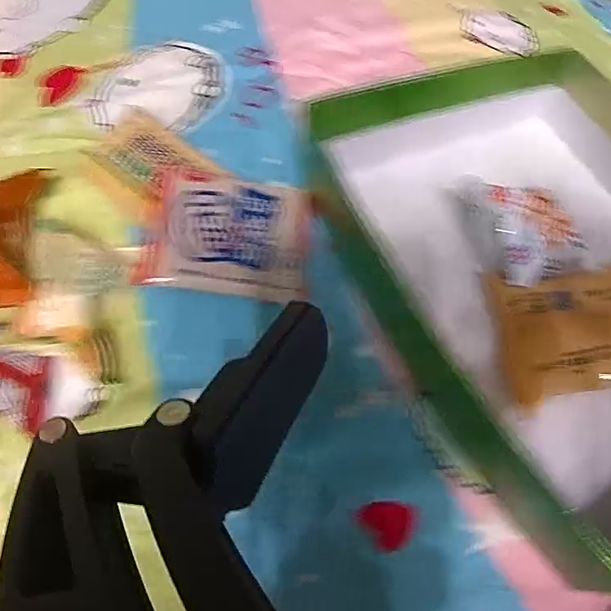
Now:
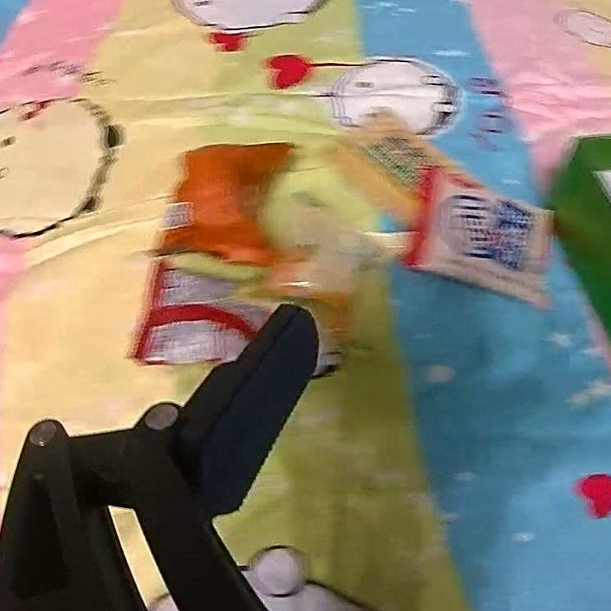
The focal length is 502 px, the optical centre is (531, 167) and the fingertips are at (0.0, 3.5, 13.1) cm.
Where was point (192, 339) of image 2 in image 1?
out of view
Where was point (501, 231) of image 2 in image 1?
[241, 225]
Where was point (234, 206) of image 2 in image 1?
out of view
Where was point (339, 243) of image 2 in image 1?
[76, 271]
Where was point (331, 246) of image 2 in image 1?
[66, 275]
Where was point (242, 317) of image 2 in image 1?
[11, 364]
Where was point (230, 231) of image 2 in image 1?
out of view
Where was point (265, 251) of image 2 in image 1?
[23, 290]
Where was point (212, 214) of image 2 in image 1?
out of view
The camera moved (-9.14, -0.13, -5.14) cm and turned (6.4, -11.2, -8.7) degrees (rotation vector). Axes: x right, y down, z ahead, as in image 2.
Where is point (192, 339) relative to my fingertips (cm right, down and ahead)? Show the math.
Match in image 1: out of view, so can't triangulate
Depth ≈ 19.5 cm
Right of the camera ≈ -16.7 cm
Down from the camera ≈ 8.5 cm
Offset = (right, down, depth) - fingertips = (-16.7, 8.5, 19.5) - (0.0, 3.5, 13.1) = (-16.7, 5.0, 6.4) cm
Between the fingers? no
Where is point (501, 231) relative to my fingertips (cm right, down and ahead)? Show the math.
Match in image 1: (241, 225)
Lens distortion: too large to triangulate
Depth ≈ 30.4 cm
Right of the camera = (x - centre x) * depth / focal length = (501 - 531) * 30.4 / 502 = -1.8 cm
Down from the camera = (y - centre y) * depth / focal length = (231 - 167) * 30.4 / 502 = 3.9 cm
Offset = (right, down, depth) - fingertips = (-1.8, 3.9, 30.4) - (0.0, 3.5, 13.1) = (-1.8, 0.4, 17.3) cm
Between the fingers? no
